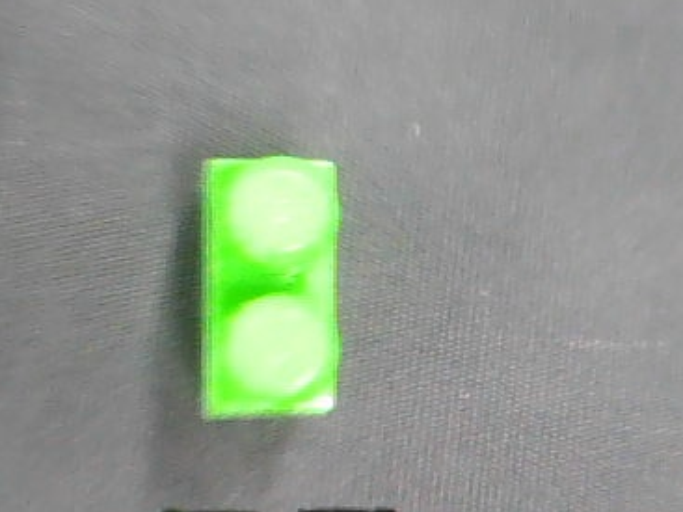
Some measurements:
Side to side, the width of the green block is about 34mm.
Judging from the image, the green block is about 61mm long.
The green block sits 223mm from the camera.
